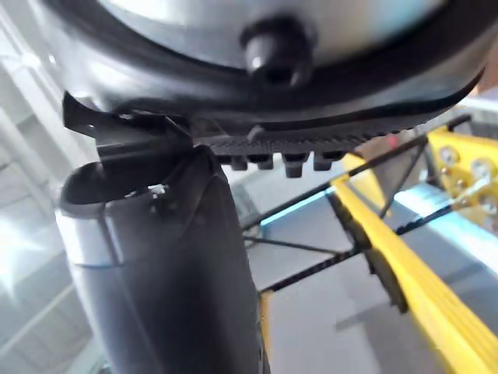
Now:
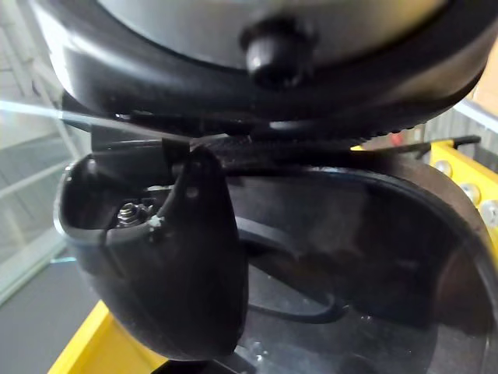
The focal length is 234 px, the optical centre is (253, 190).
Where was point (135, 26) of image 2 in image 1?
on the gripper
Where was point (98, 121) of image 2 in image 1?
moved
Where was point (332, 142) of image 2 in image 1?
on the gripper
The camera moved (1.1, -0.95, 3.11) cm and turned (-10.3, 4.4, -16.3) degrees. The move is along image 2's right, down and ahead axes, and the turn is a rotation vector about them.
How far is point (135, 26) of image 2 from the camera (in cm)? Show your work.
Same point in image 1: it moves with the camera, so can't triangulate
Estimated depth: about 4.9 cm
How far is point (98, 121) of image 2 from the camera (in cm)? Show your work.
Same point in image 1: it moved, so can't triangulate
Estimated depth: about 6.7 cm
